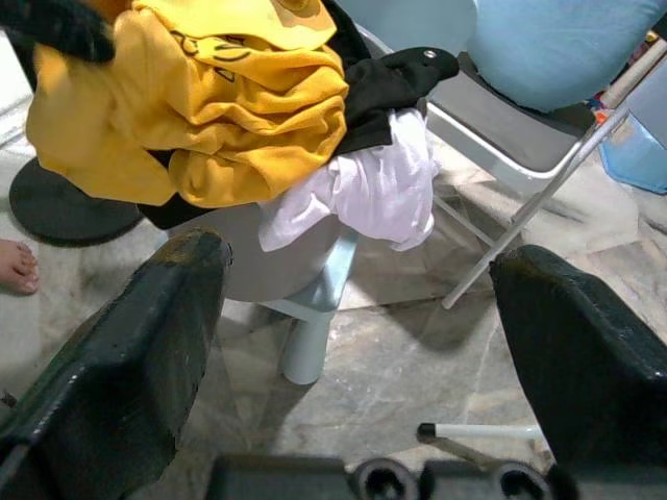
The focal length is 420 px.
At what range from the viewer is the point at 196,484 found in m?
0.715

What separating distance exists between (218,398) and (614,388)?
32.27 inches

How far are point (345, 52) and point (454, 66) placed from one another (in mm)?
125

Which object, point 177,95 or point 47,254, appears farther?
point 47,254

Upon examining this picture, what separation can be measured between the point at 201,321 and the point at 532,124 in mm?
851

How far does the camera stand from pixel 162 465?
7.3cm

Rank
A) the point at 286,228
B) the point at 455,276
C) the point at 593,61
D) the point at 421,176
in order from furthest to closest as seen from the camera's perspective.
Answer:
the point at 455,276, the point at 593,61, the point at 421,176, the point at 286,228

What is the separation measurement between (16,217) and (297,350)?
0.674 meters

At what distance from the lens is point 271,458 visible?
52 mm

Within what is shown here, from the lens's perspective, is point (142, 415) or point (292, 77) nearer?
point (142, 415)

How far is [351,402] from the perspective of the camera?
0.844 meters

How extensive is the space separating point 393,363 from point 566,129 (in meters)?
0.581

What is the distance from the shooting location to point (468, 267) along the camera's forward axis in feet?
3.598

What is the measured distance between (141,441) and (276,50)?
1.045 ft

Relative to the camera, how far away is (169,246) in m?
0.087

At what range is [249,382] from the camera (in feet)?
2.698

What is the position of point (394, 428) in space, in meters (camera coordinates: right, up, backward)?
(0.120, -0.356, -0.834)

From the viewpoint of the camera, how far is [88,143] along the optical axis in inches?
12.23

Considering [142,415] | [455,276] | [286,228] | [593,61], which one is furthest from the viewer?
[455,276]

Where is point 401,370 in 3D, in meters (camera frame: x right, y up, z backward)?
(0.145, -0.260, -0.902)

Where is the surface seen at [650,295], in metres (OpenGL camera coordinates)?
(0.882, -0.130, -1.175)

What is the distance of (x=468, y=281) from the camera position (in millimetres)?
955

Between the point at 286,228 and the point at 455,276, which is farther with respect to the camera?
the point at 455,276
